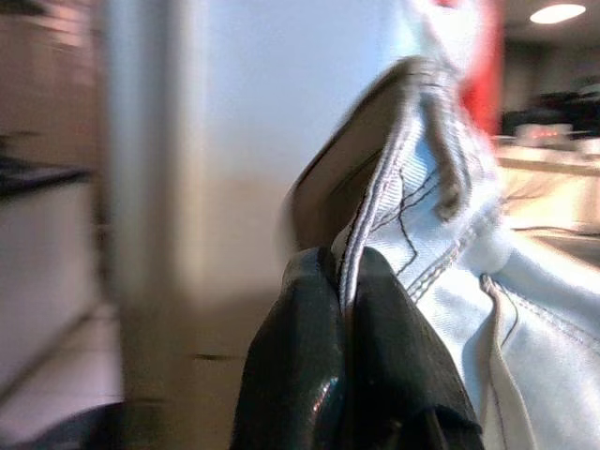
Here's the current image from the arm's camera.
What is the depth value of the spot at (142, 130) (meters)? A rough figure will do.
0.25 m
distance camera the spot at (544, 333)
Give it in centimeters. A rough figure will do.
12 cm
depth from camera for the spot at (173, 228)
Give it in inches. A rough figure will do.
11 in
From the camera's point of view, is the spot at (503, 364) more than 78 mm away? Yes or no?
Yes
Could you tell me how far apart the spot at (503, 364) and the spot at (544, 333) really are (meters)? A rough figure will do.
0.02 m
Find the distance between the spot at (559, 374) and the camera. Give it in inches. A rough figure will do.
5 in
